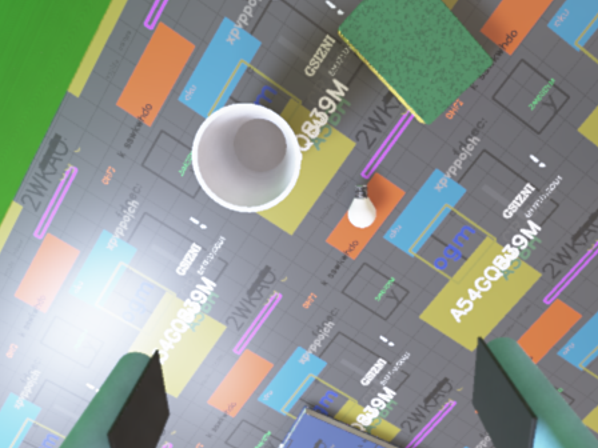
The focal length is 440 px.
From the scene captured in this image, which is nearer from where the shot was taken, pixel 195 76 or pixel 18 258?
pixel 195 76

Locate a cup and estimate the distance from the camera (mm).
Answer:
(246, 158), 401 mm

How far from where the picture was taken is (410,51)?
35.2 cm

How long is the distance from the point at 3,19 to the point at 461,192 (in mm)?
664

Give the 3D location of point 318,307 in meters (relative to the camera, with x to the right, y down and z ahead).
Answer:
(0.020, 0.085, 0.446)

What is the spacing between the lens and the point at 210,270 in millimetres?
438

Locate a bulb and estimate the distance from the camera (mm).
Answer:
(362, 207), 392 mm

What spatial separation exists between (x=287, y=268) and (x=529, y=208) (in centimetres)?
23.7

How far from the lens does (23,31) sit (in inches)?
26.95

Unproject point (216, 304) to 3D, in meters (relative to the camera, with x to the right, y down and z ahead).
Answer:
(-0.083, 0.082, 0.449)

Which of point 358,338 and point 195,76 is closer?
point 195,76

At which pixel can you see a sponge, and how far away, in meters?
[414,44], 0.350 meters

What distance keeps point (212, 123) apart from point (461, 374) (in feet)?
1.185

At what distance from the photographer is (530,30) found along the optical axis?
0.367m

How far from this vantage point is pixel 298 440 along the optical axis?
47.9 centimetres

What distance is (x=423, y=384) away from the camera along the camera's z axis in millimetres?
469

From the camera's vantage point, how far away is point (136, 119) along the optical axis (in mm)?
398

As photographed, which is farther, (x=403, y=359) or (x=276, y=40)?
(x=403, y=359)

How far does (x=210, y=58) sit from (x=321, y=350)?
303mm

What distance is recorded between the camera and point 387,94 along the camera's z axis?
1.263 feet
